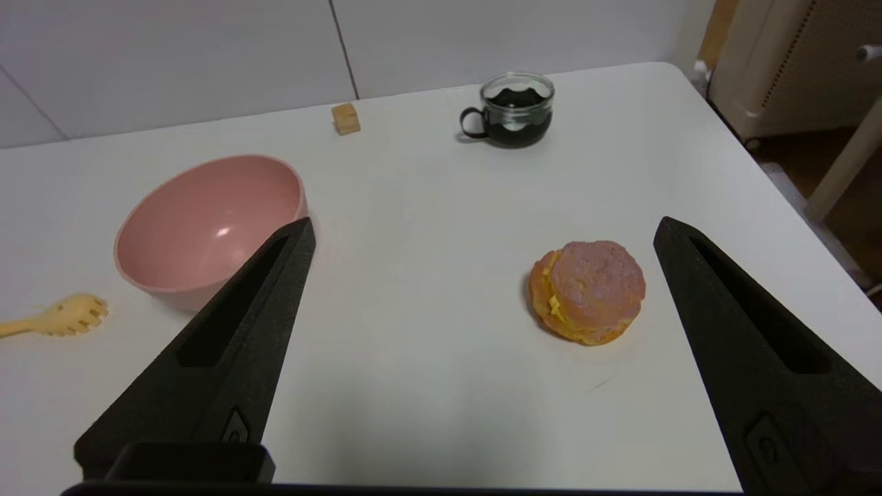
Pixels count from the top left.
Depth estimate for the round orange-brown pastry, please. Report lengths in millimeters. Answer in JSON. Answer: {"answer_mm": 289}
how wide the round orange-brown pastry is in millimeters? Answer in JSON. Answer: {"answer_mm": 78}
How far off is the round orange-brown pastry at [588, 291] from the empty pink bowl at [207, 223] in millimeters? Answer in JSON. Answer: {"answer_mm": 343}
